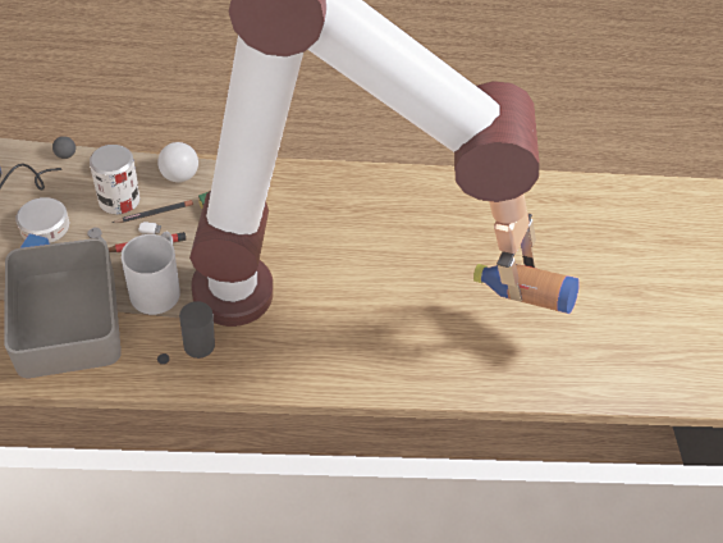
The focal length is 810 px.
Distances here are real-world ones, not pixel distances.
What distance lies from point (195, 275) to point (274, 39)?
0.555 metres

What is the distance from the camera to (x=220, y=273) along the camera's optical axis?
1.226 meters

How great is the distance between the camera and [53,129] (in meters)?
2.742

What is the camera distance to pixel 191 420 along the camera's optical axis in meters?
2.136

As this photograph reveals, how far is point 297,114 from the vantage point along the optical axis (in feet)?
9.542

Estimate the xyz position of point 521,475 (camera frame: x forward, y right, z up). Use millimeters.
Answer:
(807, 158, -201)

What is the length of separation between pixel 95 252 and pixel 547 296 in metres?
0.737

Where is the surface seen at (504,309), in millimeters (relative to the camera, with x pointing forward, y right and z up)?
(1404, 247, -65)

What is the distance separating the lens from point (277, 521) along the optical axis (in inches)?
34.65

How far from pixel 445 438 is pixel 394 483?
4.633 feet

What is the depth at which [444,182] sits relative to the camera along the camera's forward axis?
1.577 meters

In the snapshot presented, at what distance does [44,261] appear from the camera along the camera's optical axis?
52.02 inches

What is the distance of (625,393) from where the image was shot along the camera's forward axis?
1324mm

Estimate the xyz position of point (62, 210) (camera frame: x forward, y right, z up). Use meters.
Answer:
(1.392, -0.524, 0.106)

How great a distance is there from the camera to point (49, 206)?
1.395 metres
